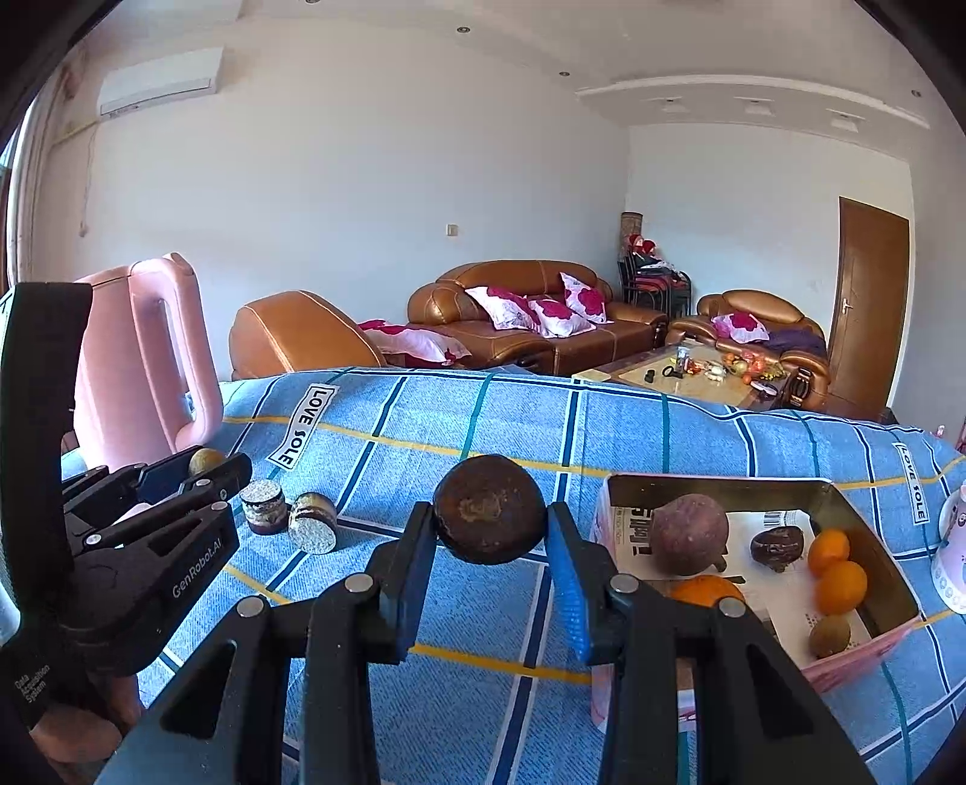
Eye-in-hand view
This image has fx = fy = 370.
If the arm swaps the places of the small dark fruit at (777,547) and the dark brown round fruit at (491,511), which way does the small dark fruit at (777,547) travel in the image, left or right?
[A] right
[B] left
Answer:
B
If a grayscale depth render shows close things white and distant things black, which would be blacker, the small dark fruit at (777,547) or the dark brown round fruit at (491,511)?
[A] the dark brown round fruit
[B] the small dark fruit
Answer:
B
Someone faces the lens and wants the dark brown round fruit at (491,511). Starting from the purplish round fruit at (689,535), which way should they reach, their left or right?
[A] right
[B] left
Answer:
A
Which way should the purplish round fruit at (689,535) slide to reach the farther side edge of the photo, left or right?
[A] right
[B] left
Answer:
B
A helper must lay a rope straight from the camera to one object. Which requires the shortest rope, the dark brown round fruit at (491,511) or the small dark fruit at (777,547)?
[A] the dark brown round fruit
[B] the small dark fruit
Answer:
A
